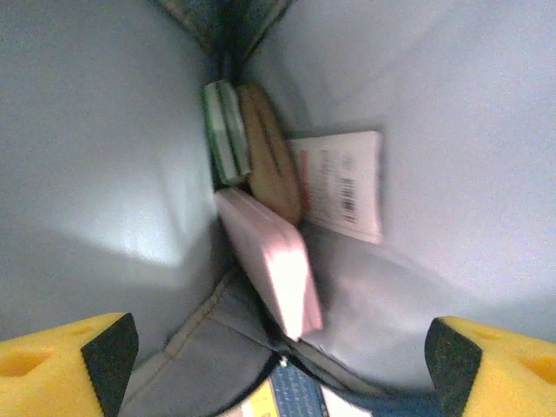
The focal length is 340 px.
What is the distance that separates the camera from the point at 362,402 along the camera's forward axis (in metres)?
0.20

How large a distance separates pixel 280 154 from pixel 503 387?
229mm

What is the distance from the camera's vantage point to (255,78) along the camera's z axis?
0.32m

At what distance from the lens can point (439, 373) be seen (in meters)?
0.09

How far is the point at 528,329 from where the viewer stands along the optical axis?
0.14 meters

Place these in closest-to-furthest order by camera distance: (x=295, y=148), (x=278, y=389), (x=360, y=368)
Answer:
(x=360, y=368) < (x=295, y=148) < (x=278, y=389)

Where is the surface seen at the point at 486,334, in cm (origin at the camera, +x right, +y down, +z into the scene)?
(4.9, 3.0, 7.8)

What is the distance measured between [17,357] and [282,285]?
15.7 centimetres

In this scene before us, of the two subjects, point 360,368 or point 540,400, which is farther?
point 360,368

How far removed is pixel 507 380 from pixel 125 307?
0.21 m

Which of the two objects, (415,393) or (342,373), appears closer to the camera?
(415,393)

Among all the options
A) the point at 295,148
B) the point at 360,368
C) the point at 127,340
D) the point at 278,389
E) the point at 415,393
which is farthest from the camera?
the point at 278,389

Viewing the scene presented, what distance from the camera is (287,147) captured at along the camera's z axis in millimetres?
280

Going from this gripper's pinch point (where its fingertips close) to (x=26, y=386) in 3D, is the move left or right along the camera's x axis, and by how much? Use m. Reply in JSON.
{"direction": "left", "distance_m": 0.044}

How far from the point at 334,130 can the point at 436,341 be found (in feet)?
0.53

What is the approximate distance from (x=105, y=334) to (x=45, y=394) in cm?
1.9

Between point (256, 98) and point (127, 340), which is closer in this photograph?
point (127, 340)

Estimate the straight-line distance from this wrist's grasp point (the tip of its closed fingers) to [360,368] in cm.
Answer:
15.6

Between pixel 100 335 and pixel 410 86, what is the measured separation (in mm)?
166

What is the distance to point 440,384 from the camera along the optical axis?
0.286ft

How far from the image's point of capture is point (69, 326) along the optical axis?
82 millimetres

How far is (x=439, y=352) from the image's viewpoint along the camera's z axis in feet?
0.29

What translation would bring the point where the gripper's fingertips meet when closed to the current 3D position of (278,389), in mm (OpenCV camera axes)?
(3, 225, 388)

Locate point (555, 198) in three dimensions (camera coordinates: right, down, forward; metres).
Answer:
(0.101, -0.003, 0.121)

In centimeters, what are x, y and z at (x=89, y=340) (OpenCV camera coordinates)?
(-4.1, 2.9, 7.4)

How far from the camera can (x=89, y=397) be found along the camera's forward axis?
0.07 meters

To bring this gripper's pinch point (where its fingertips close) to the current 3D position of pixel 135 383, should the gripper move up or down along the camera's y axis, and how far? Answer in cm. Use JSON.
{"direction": "down", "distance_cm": 7.1}
